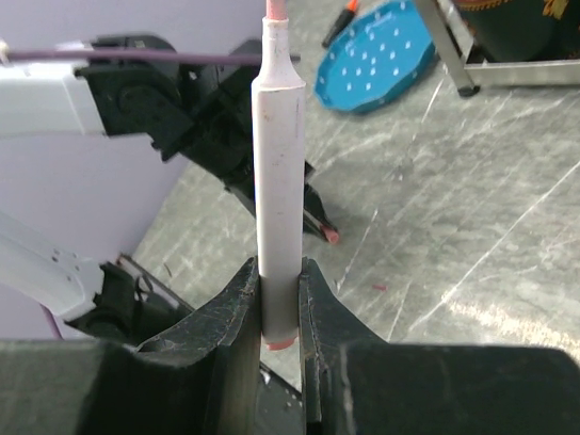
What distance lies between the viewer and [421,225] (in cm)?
42.5

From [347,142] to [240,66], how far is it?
251mm

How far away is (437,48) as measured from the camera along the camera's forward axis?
426 mm

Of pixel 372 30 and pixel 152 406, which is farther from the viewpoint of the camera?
pixel 372 30

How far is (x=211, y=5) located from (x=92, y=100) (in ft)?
2.108

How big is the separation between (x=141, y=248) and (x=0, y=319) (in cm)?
26.3

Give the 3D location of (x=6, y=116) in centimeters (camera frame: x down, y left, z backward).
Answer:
(-7.7, 21.7, -32.0)

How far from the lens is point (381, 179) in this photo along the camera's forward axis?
49.0cm

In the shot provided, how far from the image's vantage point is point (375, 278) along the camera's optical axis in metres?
0.430

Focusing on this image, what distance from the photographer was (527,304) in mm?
326

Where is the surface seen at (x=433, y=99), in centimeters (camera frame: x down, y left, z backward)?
(-14.0, -17.1, -49.5)

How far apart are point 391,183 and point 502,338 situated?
8.20 inches

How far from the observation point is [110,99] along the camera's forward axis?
0.328 m

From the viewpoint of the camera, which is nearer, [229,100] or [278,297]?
[278,297]

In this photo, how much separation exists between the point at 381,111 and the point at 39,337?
72.9cm

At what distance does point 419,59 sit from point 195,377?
533 mm

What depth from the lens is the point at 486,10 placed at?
1.113 feet

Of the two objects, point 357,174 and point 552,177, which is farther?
point 357,174

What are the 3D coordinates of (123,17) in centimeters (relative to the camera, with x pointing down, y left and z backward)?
(-36.6, 30.5, -76.4)

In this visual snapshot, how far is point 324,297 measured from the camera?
4.14 inches

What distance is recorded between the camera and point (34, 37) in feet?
2.255

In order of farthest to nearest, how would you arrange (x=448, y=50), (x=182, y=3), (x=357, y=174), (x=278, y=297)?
(x=182, y=3) > (x=357, y=174) > (x=448, y=50) > (x=278, y=297)

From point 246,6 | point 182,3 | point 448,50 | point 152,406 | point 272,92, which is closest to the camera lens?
point 152,406
